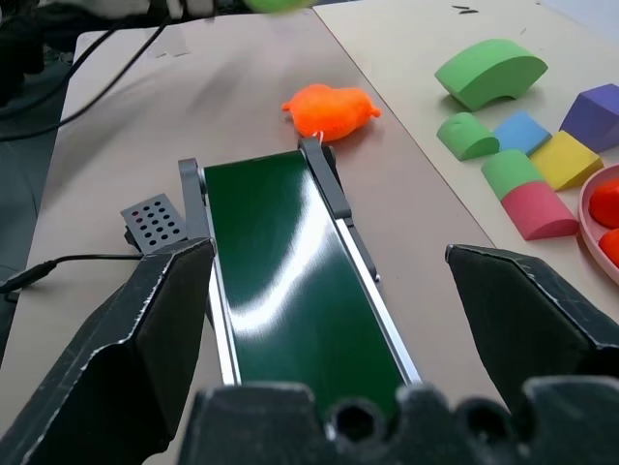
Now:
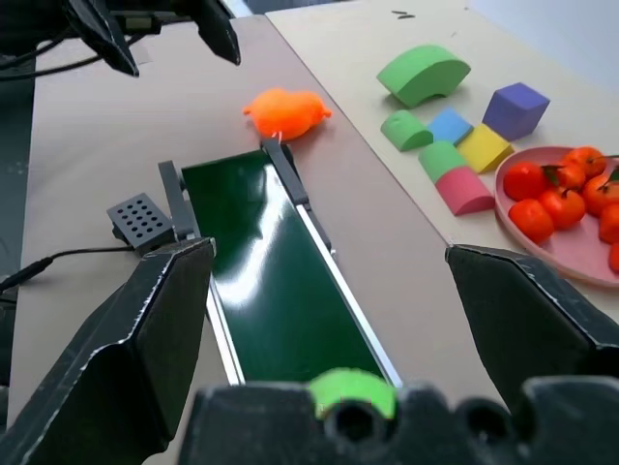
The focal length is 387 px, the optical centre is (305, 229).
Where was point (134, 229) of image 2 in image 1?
[148, 234]
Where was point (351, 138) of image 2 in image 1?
[402, 142]
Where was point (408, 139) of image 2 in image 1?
[470, 146]
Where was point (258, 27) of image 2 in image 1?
[304, 21]
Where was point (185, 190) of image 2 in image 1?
[206, 193]
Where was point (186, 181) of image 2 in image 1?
[207, 183]
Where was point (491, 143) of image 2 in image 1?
[574, 155]
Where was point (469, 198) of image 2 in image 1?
[545, 220]
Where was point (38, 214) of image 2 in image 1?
[52, 210]
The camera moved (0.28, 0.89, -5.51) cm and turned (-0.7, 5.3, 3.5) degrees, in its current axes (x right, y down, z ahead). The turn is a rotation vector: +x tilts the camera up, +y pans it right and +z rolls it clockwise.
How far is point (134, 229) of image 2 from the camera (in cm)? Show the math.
In image 1: (148, 234)
Lens distortion: small
Corrected for the turn = (148, 234) rotated by (0.7, -5.3, -3.5) degrees = (105, 241)
Parallax in x = 105 - 134 = -29 px
Pixels from centre = 105 - 305 = -200 px
Depth = (focal length × move right - pixels from centre × move ahead) / parallax = (387 × 0.28 - (-200) × (-5.51)) / (-29) = (108.36 - 1102) / (-29) = -993.64 / (-29) = 34.3 cm
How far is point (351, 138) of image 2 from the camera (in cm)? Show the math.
In image 1: (402, 142)
Lens distortion: small
Corrected for the turn = (402, 142) rotated by (0.7, -5.3, -3.5) degrees = (359, 134)
Parallax in x = 359 - 351 = 8 px, too small to triangulate
Depth ≈ 48.3 cm
